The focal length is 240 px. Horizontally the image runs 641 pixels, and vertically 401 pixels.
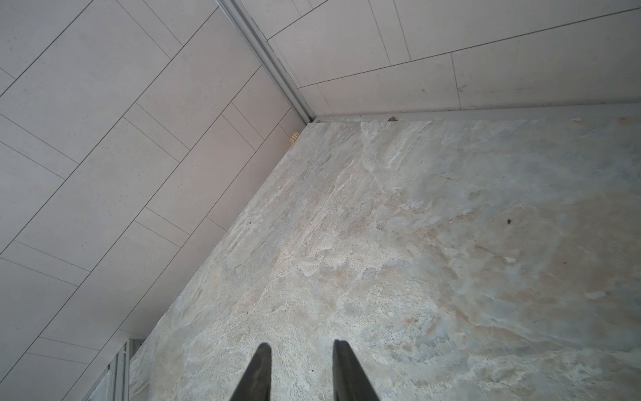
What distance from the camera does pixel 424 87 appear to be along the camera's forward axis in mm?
420

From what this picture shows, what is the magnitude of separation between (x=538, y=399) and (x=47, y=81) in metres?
0.754

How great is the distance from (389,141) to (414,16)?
158 millimetres

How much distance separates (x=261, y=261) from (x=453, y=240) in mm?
313

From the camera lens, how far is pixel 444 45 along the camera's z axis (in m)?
0.356

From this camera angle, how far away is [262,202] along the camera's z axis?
557mm

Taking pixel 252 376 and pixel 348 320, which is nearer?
pixel 252 376

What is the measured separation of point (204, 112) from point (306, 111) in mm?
271

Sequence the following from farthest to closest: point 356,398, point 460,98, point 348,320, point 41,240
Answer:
1. point 41,240
2. point 460,98
3. point 348,320
4. point 356,398

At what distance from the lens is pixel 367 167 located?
421 millimetres

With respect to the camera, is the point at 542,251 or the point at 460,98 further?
the point at 460,98

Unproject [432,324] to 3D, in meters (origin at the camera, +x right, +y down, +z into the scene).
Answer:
(0.110, 0.115, 0.235)

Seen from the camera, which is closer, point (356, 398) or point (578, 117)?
point (356, 398)

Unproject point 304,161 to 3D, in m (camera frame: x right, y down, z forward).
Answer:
(-0.042, -0.081, 0.556)

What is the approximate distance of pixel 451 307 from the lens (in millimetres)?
235

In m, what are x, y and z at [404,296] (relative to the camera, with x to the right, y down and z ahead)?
(0.091, 0.101, 0.264)

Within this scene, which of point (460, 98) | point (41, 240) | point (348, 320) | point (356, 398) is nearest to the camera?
point (356, 398)

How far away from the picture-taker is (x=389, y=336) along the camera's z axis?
24.7cm

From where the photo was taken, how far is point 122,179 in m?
0.484

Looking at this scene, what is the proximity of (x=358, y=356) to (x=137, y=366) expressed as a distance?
52.5 cm

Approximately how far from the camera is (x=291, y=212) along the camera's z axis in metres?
0.470

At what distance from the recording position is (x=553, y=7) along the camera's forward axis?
10.65 inches

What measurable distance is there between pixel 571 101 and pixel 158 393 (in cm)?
73.1
